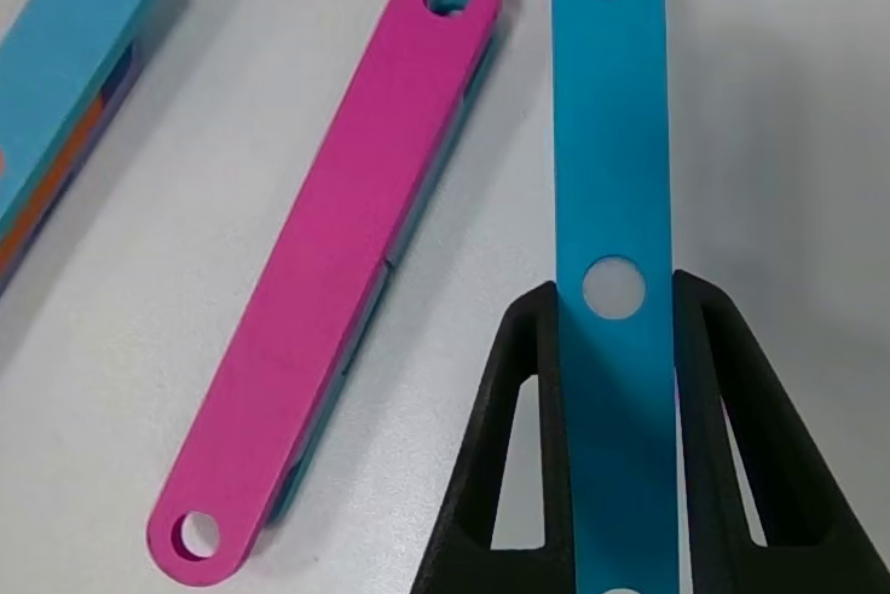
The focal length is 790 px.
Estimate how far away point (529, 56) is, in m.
0.159
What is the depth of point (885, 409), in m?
0.152
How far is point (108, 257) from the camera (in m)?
0.162
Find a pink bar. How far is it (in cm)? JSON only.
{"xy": [249, 434], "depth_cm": 14.8}
